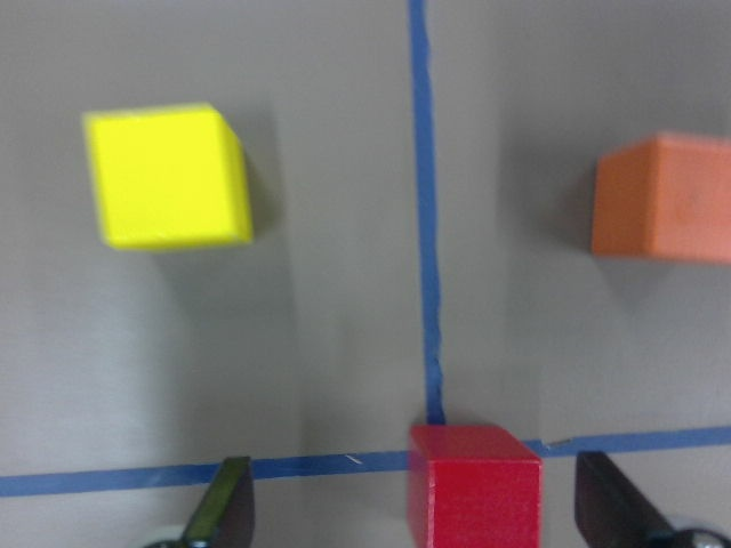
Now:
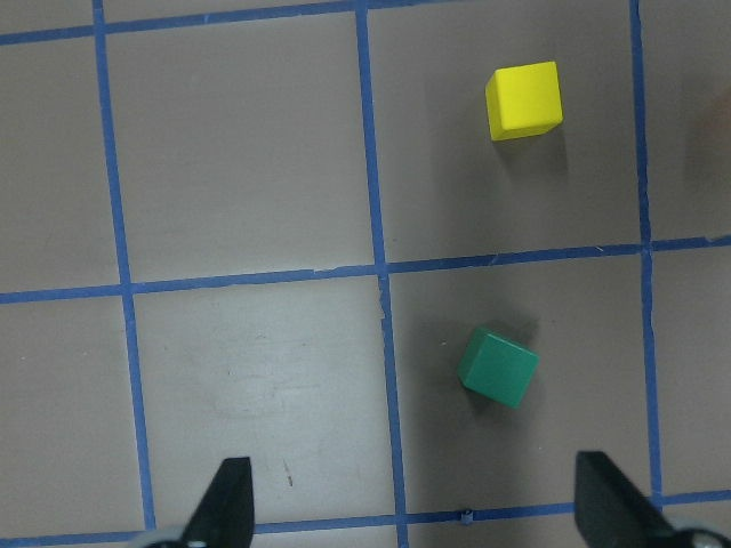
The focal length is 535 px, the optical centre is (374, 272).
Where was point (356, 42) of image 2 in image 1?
out of view
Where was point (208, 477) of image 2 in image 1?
out of view
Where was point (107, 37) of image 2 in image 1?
out of view
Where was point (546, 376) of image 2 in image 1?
out of view
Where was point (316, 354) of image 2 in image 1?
out of view
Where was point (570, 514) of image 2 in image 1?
out of view
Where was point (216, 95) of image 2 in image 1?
out of view
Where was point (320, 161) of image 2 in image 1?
out of view
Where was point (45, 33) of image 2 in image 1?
out of view
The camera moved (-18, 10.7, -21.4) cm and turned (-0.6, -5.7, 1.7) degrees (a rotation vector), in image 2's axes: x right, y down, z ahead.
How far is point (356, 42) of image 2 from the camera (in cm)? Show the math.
Same point in image 1: out of view, so can't triangulate
Estimated depth: about 45.6 cm
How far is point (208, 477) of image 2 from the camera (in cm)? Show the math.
Same point in image 1: out of view, so can't triangulate
Estimated depth: about 50.2 cm
